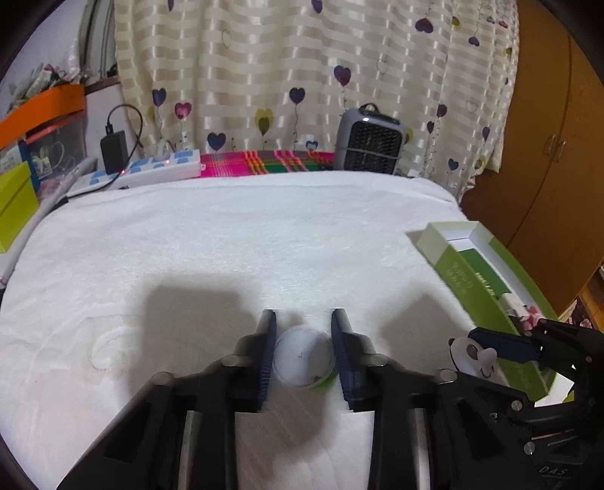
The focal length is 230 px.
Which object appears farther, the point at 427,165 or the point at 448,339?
the point at 427,165

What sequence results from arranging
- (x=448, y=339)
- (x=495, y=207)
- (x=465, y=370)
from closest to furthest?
(x=465, y=370) → (x=448, y=339) → (x=495, y=207)

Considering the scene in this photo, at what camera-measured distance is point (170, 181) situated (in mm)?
306

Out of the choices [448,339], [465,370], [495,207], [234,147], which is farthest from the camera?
[495,207]

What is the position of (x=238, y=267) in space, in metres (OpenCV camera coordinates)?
(-0.054, 0.010, 0.194)

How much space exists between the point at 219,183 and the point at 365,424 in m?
0.310

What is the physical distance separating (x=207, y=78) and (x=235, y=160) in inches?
9.20

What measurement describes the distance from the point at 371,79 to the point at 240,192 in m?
0.584

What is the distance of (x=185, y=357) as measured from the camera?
0.129 meters

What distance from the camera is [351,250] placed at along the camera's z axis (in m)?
0.235

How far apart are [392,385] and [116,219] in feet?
0.977

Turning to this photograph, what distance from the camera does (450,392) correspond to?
54 millimetres

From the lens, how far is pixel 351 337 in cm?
9.4

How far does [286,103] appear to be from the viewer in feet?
1.574

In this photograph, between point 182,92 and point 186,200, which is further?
point 182,92

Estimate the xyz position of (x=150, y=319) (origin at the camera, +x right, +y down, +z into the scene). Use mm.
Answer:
(-112, 47, 141)

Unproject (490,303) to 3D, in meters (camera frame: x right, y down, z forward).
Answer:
(0.182, 0.046, 0.166)

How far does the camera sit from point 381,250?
243 mm

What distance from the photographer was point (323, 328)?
0.166 metres

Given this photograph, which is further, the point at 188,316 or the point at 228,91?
the point at 228,91

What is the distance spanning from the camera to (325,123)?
572mm

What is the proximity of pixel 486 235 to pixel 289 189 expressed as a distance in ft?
1.014

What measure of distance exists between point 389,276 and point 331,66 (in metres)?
0.605
